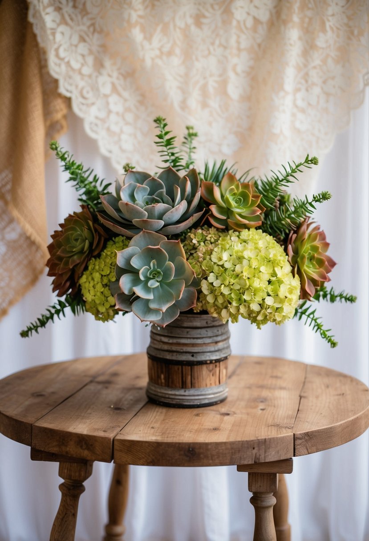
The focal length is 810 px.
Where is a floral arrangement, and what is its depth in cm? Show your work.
Position in the image: (191, 244)
Edges: (53, 238), (326, 249)
Apparent size = √((326 − 53)² + (249 − 238)²) = 273 px
True size ≈ 38.8 cm
Depth = focal length × true size / apparent size = 810 × 38.8 / 273 = 115.1 cm
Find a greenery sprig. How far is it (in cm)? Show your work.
Position in the image: (82, 178)
Edges: (51, 141), (100, 207)
Apparent size = √((100 − 51)² + (207 − 141)²) = 82 px
True size ≈ 12.5 cm
Depth = focal length × true size / apparent size = 810 × 12.5 / 82 = 123.5 cm
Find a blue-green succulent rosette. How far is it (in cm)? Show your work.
Position in the image: (153, 203)
Edges: (98, 213), (200, 194)
Apparent size = √((200 − 98)² + (213 − 194)²) = 104 px
True size ≈ 14.6 cm
Depth = focal length × true size / apparent size = 810 × 14.6 / 104 = 113.7 cm
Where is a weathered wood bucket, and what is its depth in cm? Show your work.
Position in the image: (188, 361)
Edges: (174, 407), (203, 315)
Apparent size = √((203 − 174)² + (407 − 315)²) = 96 px
True size ≈ 14.5 cm
Depth = focal length × true size / apparent size = 810 × 14.5 / 96 = 122.3 cm
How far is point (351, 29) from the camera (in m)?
1.64
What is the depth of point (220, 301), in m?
1.11
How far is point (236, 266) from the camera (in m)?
1.10
